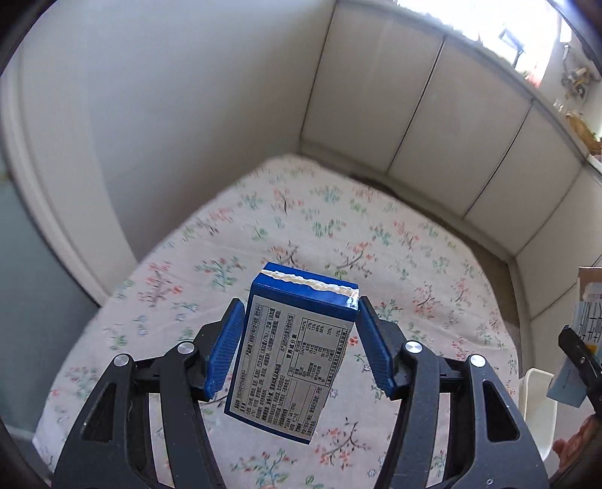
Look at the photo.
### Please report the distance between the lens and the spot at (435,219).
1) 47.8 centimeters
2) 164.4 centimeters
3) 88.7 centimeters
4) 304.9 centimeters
3

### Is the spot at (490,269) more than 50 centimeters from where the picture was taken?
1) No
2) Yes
2

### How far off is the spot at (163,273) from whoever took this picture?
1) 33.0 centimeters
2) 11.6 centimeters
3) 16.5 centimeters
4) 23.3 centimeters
4

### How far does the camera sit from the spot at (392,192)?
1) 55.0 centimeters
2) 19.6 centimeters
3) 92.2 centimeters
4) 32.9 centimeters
3

